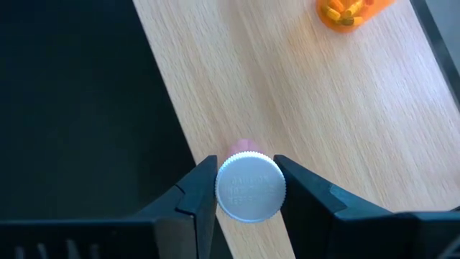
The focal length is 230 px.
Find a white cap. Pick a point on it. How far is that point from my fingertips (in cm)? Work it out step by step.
Where the fingertips would meet: at (252, 169), depth ≈ 10.9 cm
White cap: at (251, 188), depth ≈ 8.7 cm
Forward = object depth − fingertip depth = 8.7 − 10.9 = -2.2 cm
Right of the fingertips ≈ -0.3 cm
Down from the fingertips ≈ 0.3 cm
Distance = √(forward² + right² + down²) = √((-2.2)² + (-0.3)² + 0.3²) = 2.2 cm
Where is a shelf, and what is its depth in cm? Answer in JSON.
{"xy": [287, 86], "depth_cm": 16.5}
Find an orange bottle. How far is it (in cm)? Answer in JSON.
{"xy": [352, 11], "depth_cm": 15.3}
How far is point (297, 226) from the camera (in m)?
0.080
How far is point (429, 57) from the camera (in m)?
0.181
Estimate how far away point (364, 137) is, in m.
0.170
